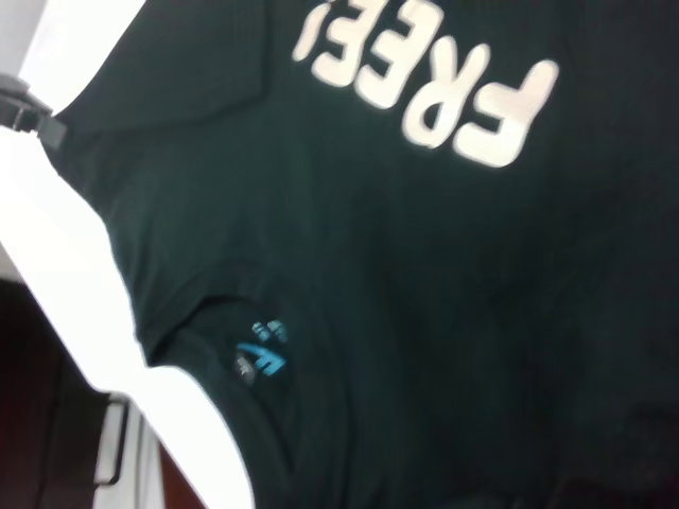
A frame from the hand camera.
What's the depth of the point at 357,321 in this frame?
From the lens, the point at 357,321 is about 0.302 meters away.

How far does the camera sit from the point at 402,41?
The estimated depth of the point at 402,41 from the camera is 0.325 meters.

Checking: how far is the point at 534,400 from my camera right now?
The point at 534,400 sits 0.237 meters from the camera.

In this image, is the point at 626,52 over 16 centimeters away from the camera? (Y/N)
Y

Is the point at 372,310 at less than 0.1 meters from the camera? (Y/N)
N

